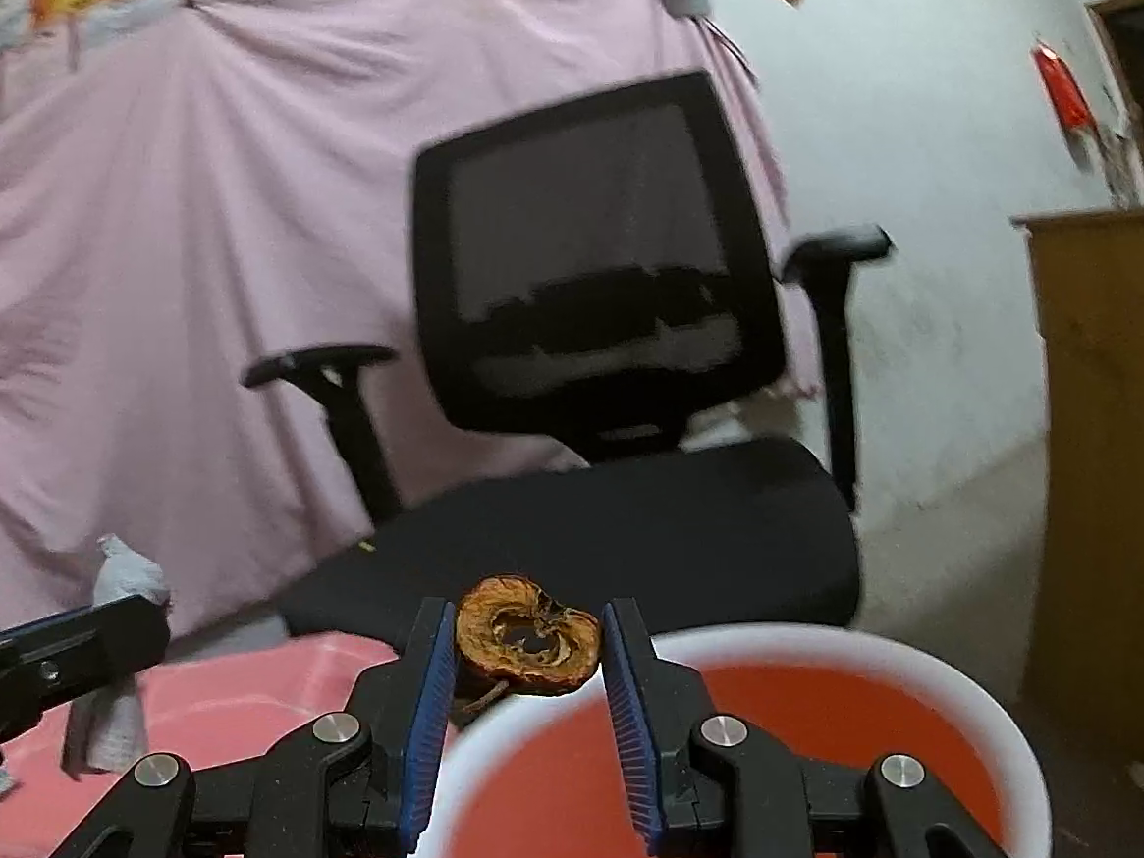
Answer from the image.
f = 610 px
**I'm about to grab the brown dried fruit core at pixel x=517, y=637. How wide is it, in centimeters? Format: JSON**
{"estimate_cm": 3.1}

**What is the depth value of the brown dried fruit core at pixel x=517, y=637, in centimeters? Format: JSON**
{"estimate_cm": 12.2}

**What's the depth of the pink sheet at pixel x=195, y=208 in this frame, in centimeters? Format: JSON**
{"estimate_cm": 90.3}

